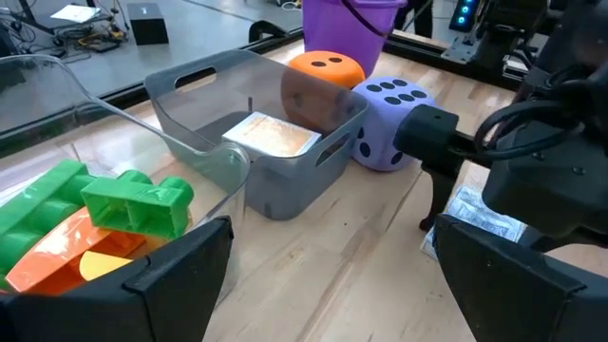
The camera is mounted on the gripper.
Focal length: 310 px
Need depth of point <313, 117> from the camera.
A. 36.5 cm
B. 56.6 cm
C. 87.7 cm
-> A
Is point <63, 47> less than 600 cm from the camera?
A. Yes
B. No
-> A
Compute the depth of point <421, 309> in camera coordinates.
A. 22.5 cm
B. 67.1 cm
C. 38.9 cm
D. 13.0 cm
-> A
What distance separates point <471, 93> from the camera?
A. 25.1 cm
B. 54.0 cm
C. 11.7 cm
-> B
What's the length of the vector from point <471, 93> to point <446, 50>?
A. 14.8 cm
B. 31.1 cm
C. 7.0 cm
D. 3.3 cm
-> A
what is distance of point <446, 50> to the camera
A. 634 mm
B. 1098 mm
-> A
